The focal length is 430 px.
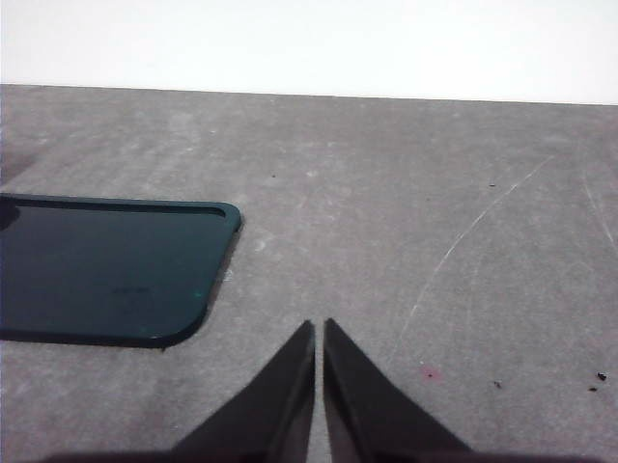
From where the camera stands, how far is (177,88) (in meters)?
0.701

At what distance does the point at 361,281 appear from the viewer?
0.320 m

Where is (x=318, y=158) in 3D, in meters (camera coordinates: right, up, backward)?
(0.002, 0.082, -0.498)

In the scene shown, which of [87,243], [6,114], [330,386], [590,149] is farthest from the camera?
[6,114]

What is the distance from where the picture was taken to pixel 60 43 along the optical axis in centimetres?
67.7

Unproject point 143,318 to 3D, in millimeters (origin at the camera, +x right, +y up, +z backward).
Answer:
(-111, -57, -280)

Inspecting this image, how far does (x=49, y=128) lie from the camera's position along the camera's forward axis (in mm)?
561

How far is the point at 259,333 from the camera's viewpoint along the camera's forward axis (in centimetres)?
27.7

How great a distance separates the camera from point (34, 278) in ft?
1.025

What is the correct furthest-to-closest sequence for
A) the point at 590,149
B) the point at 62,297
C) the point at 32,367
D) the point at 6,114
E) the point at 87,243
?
the point at 6,114
the point at 590,149
the point at 87,243
the point at 62,297
the point at 32,367

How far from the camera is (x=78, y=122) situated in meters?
0.583

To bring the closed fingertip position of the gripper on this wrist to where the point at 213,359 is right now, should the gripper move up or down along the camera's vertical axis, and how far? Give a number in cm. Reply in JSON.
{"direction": "down", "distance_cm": 4.7}

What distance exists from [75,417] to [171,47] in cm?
58.7

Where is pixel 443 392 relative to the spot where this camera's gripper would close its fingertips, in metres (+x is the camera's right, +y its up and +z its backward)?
(0.069, -0.060, -0.119)

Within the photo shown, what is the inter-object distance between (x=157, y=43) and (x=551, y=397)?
0.679 m

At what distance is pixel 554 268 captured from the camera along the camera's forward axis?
1.102 ft

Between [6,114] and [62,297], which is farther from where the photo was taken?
[6,114]

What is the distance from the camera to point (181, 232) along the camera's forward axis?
36.2 cm

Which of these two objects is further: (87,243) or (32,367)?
(87,243)

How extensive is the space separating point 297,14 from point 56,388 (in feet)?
1.863

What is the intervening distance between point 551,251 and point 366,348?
0.625 ft

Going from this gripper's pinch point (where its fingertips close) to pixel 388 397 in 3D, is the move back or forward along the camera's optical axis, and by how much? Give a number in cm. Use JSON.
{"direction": "back", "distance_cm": 4.3}

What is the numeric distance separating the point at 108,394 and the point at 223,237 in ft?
0.485

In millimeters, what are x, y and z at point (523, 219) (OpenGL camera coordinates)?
(187, 10, -394)

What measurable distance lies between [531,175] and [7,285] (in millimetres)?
485

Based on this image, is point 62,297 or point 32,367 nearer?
point 32,367

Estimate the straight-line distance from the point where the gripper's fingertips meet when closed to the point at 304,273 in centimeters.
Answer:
20.4
